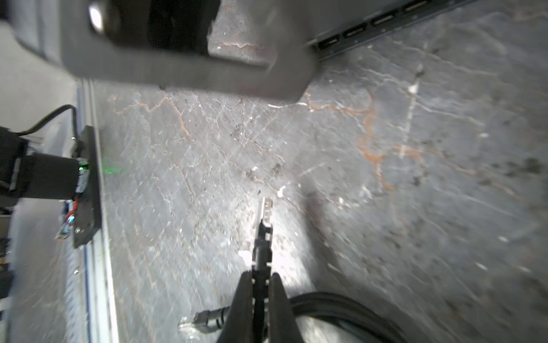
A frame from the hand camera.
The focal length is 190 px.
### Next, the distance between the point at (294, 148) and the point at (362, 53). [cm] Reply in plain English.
The 3D distance between the point at (294, 148) and the point at (362, 53) comes to 6.9 cm.

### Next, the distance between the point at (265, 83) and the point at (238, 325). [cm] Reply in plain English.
The segment joining the point at (265, 83) and the point at (238, 325) has a length of 7.8 cm.

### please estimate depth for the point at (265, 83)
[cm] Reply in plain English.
The distance between the lens and the point at (265, 83) is 7.0 cm.

